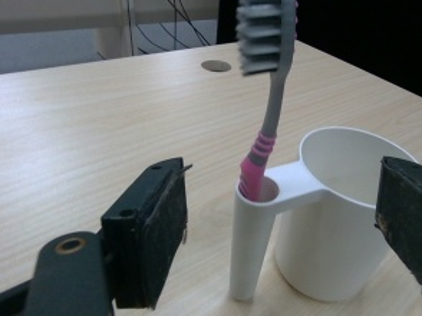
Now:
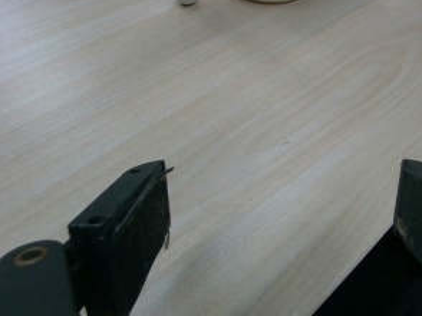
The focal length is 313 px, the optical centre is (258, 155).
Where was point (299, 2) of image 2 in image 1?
[349, 297]
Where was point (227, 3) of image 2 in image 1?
[278, 296]
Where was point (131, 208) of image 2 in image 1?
on the gripper
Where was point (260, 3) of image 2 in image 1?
[311, 297]
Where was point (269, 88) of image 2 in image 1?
out of view
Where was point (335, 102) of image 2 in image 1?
out of view
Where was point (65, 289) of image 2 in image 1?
on the gripper
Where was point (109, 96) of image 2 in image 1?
out of view
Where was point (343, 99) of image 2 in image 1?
out of view
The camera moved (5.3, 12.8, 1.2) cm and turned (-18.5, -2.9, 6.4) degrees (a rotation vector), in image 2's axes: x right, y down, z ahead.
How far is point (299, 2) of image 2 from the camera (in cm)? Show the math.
In image 1: (349, 297)
Lens distortion: small
Corrected for the turn = (349, 297) rotated by (18.5, 2.9, -6.4) degrees = (367, 178)
Disparity in y = 178 − 2 = 176 px
Pixels from centre = 178 − 155 = 23 px
Depth = (focal length × move down − pixels from centre × move ahead) / disparity = (313 × 12.8 − 23 × 1.2) / 176 = (4006.4 − 27.6) / 176 = 3978.8 / 176 = 22.6 cm
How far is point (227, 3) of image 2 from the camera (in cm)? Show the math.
In image 1: (278, 296)
Lens distortion: small
Corrected for the turn = (278, 296) rotated by (18.5, 2.9, -6.4) degrees = (301, 183)
Disparity in y = 183 − 3 = 180 px
Pixels from centre = 183 − 155 = 28 px
Depth = (focal length × move down − pixels from centre × move ahead) / disparity = (313 × 12.8 − 28 × 1.2) / 180 = (4006.4 − 33.6) / 180 = 3972.8 / 180 = 22.1 cm
